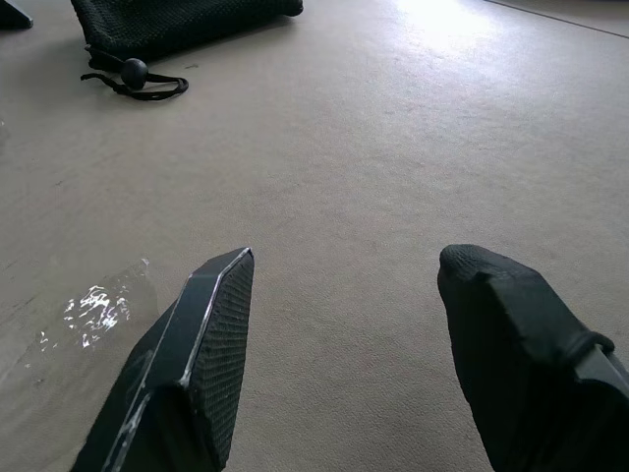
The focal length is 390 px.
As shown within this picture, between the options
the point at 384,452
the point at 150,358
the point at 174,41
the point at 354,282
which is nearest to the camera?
the point at 150,358

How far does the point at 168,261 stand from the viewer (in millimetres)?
140

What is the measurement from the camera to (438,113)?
188 millimetres

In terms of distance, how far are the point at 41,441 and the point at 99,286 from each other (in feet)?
0.162

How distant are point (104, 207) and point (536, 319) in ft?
0.529

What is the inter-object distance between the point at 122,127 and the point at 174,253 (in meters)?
0.103

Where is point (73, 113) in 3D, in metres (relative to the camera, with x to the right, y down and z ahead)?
(-0.135, -0.070, 0.218)

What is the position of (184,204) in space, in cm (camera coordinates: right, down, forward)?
(-5.2, -1.3, 16.0)

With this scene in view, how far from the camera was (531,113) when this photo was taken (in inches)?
7.18

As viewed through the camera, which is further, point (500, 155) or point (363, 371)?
point (500, 155)

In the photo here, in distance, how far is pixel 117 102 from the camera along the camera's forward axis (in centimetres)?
22.2

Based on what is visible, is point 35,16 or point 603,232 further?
point 35,16

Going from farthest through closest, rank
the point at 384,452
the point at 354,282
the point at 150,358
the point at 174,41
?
the point at 174,41, the point at 354,282, the point at 384,452, the point at 150,358

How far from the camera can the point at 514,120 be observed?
18.0 centimetres

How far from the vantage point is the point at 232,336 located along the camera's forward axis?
84 millimetres

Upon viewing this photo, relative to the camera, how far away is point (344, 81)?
8.57 inches

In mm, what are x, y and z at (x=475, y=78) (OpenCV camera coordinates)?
(90, -86, 210)

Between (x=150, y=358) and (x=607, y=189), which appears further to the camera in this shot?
(x=607, y=189)

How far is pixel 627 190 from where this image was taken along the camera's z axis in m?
0.144

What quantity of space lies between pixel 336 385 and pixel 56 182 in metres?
0.158

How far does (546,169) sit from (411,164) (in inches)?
2.12

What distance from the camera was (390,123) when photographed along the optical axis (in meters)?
0.186

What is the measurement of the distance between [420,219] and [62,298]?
129 mm
